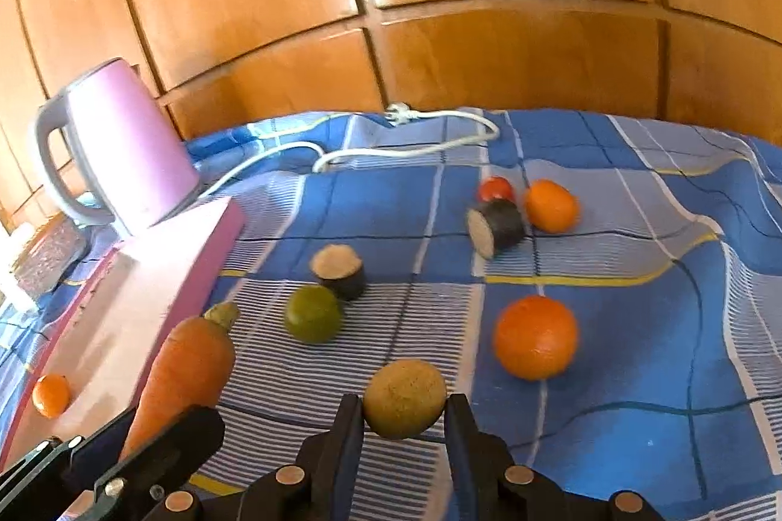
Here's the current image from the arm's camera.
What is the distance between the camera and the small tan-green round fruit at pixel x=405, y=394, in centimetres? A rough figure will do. 11 centimetres
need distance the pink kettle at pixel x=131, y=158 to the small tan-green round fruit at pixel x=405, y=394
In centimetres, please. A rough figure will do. 44 centimetres
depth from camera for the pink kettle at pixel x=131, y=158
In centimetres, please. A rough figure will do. 33 centimetres
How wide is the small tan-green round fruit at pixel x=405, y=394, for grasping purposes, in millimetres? 26 millimetres
